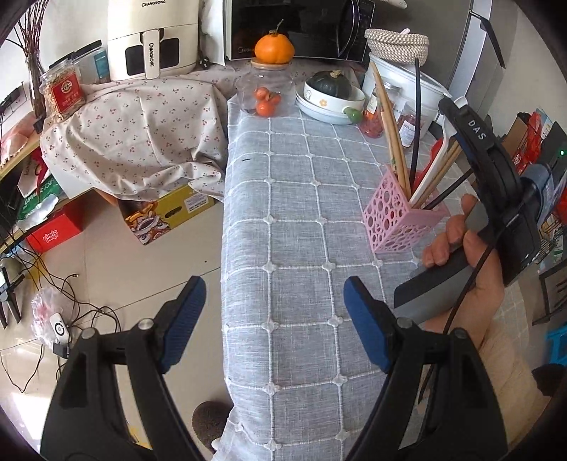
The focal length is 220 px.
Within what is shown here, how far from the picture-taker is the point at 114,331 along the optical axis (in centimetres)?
41.9

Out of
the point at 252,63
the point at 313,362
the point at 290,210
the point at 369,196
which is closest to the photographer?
the point at 313,362

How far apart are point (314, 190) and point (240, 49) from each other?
1.215ft

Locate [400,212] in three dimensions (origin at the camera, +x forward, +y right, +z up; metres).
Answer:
(0.210, 0.139, 0.011)

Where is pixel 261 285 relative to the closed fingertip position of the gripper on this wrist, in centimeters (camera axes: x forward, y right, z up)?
(11.0, -1.4, -3.6)

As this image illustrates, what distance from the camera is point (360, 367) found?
0.615 ft

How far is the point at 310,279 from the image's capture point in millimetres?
250

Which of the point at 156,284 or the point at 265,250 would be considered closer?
the point at 265,250

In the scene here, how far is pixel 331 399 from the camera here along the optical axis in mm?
166

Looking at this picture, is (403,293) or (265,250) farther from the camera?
(265,250)

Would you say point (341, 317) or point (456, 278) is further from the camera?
point (341, 317)

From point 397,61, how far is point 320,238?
0.47 m

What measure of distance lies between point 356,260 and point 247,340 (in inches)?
6.58

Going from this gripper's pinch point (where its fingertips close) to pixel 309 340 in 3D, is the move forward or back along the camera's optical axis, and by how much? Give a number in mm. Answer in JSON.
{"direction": "forward", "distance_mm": 76}

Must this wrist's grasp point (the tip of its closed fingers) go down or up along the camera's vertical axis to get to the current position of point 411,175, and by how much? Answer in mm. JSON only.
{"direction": "up", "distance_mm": 93}

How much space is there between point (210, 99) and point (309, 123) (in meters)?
0.24

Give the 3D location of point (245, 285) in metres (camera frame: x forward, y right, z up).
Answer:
(0.243, -0.033, -0.071)

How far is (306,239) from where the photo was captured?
0.28 meters

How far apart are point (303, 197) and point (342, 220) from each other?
0.222 feet

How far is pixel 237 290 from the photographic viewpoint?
0.24 m

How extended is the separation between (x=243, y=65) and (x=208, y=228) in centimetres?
48.0

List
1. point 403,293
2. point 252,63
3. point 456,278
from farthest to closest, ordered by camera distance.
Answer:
point 252,63 → point 403,293 → point 456,278

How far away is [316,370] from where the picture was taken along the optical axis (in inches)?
7.35

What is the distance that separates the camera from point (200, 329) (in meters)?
0.49

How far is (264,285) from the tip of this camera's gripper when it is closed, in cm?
11.6

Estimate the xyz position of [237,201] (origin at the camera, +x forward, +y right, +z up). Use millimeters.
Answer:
(316, -53, 31)

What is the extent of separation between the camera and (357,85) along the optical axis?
625 millimetres
